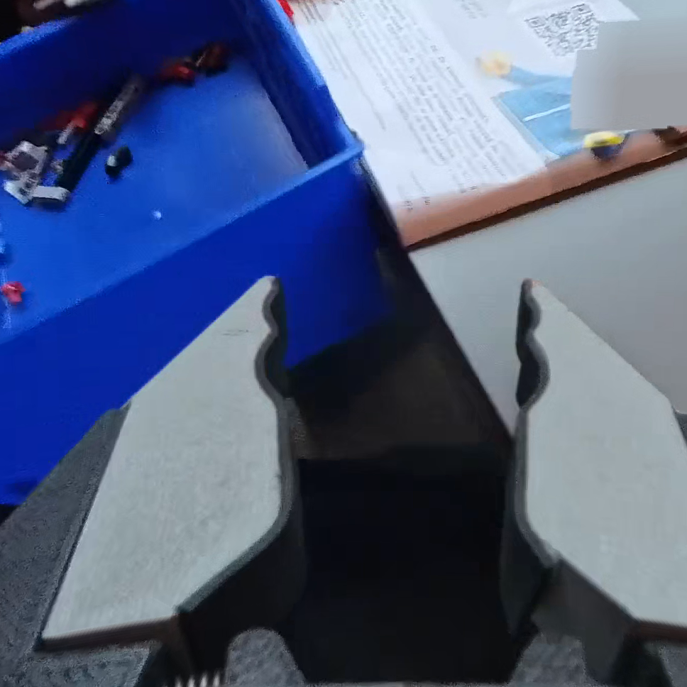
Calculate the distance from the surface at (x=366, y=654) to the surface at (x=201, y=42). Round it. 15 inches.
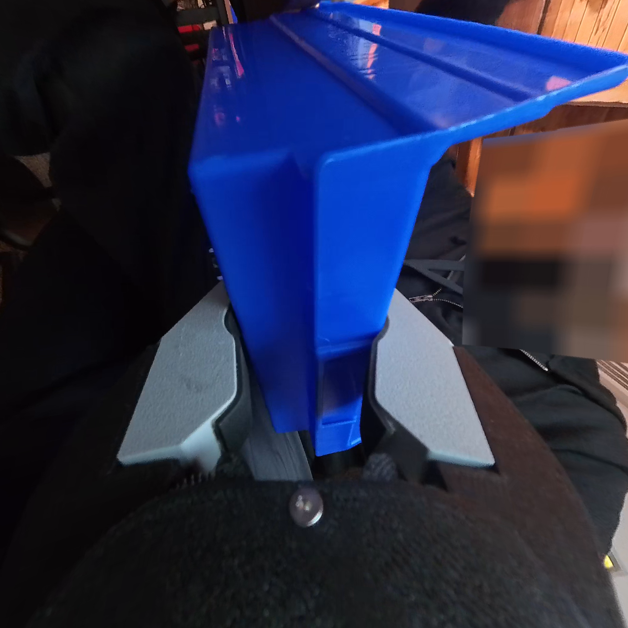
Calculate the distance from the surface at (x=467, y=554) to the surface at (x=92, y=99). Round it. 11 inches.
